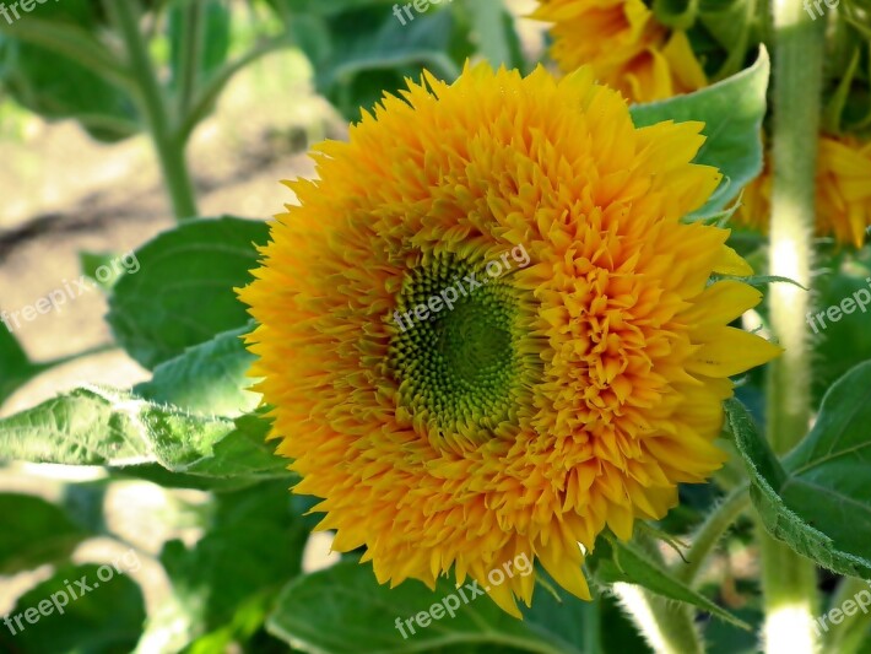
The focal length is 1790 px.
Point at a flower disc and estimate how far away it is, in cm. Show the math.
Pixel: (514, 330)
Edge pixels: (400, 580), (588, 73)
Size in pixels = sqrt((588 - 400)**2 + (580 - 73)**2) = 541 px
Actual size ~ 13.5 cm
Distance from the camera = focal length * actual size / size in pixels = 1790 * 13.5 / 541 = 44.7 cm
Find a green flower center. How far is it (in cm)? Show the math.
Pixel: (460, 349)
Edge pixels: (448, 258), (472, 439)
Size in pixels = sqrt((472 - 448)**2 + (439 - 258)**2) = 183 px
Actual size ~ 4.9 cm
Distance from the camera = focal length * actual size / size in pixels = 1790 * 4.9 / 183 = 47.9 cm
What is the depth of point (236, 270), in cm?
62.5
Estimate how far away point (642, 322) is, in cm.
42.9
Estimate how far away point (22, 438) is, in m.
0.470
